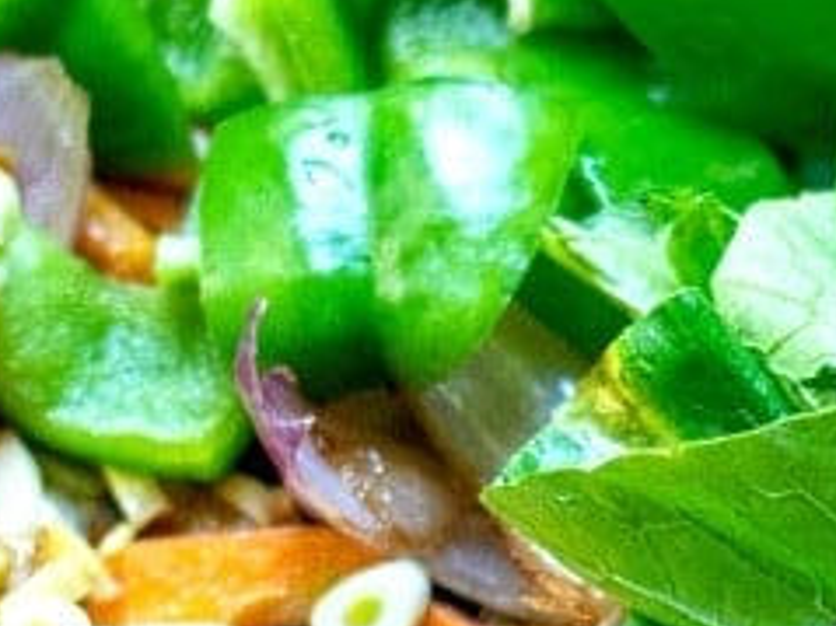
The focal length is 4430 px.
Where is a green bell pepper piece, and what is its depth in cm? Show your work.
Pixel: (376, 225)
Edges: (201, 295), (575, 138)
Apparent size = √((575 − 201)² + (295 − 138)²) = 406 px
Actual size ≈ 4.6 cm
Depth = focal length × actual size ÷ apparent size = 4430 × 4.6 ÷ 406 = 50.2 cm
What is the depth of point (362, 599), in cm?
49.1
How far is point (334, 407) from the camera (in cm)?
50.8
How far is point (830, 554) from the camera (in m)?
0.448
